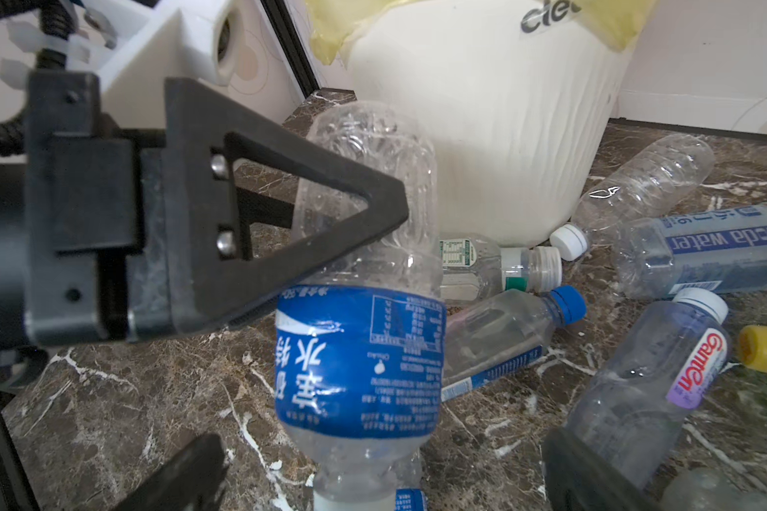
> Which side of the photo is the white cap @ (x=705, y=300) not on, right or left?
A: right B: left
B
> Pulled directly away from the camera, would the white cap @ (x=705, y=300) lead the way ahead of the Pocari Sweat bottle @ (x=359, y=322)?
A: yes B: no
A
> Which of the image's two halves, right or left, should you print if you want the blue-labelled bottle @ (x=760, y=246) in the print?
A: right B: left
A
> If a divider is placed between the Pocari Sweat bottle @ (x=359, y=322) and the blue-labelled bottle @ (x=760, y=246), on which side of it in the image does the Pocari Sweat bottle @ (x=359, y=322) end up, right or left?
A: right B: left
B
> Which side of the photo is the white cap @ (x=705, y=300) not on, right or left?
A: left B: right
A
